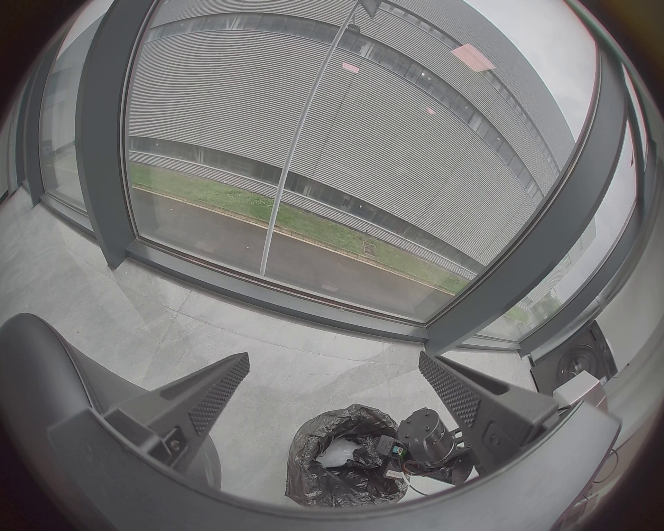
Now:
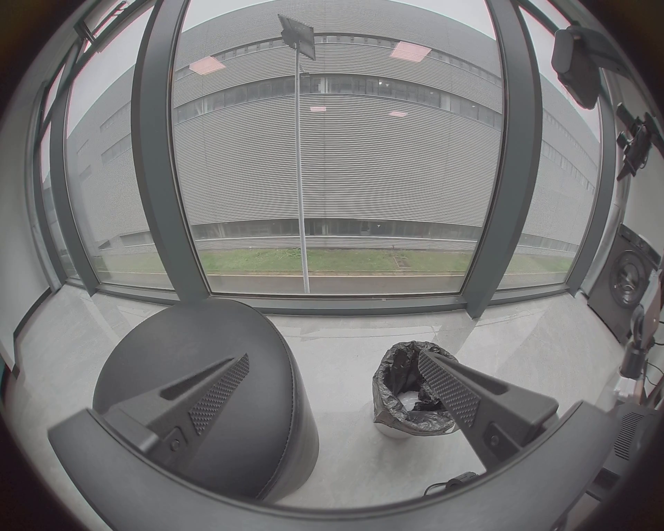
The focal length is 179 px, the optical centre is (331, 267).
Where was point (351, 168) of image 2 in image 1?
[372, 128]
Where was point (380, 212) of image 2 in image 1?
[383, 207]
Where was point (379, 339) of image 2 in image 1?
[321, 358]
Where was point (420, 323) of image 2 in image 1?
[373, 348]
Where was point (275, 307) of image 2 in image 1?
[205, 280]
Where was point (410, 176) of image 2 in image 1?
[444, 178]
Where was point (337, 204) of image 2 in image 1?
[329, 172]
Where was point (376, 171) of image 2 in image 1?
[404, 150]
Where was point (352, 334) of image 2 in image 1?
[291, 345]
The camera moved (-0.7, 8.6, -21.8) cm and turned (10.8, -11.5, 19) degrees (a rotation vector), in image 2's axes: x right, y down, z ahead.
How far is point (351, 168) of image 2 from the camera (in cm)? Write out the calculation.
Same point in image 1: (372, 128)
Lens distortion: too large to triangulate
Depth ≈ 58.9 cm
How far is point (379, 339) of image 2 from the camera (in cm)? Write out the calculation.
Same point in image 1: (321, 358)
Lens distortion: too large to triangulate
Depth ≈ 70.0 cm
